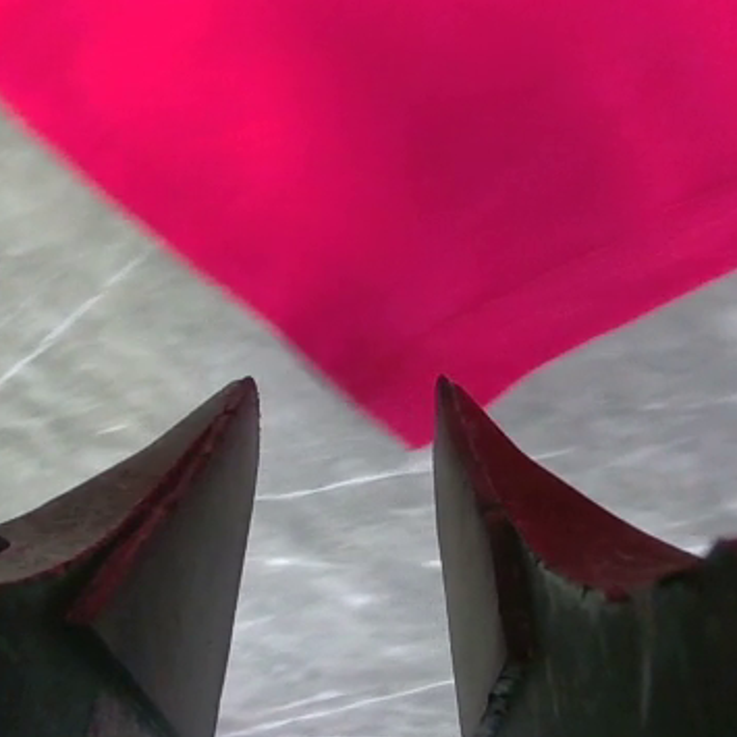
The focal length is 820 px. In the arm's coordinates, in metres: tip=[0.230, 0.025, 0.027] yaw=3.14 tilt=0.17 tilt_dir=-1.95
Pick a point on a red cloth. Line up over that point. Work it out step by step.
Red cloth: pixel (463, 79)
Going straight down, the gripper lands at: (339, 326)
Offset right in the picture ≈ 0.022 m
Offset up in the picture ≈ 0.053 m
Picture right, in the arm's axes = (cos(yaw), sin(yaw)) = (cos(3.14), sin(3.14)) = (-1.000, 0.002)
Picture up, in the arm's axes = (-sin(yaw), cos(yaw)) = (-0.002, -1.000)
Move = offset right × picture right + offset up × picture up = 0.022 × (-1.000, 0.002) + 0.053 × (-0.002, -1.000) = (-0.022, -0.053) m
New position = tip + move = (0.230, 0.025) + (-0.022, -0.053) = (0.208, -0.028) m
Distance to move = √((-0.022)² + (-0.053)²) = 0.057 m
Lined up already (within 0.02 m)? 0.057 ≥ 0.02, so no
